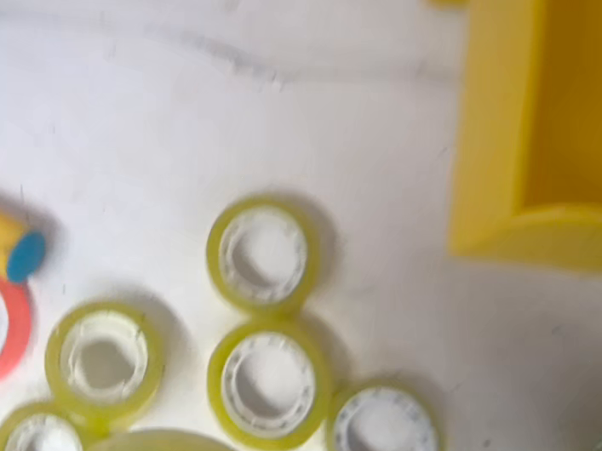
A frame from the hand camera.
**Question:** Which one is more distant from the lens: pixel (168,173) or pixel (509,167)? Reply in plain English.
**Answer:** Looks like pixel (168,173).

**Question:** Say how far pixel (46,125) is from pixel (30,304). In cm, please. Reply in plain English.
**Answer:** 8.4 cm or so.

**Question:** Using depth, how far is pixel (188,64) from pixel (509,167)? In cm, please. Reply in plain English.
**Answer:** My estimate is 18.2 cm.

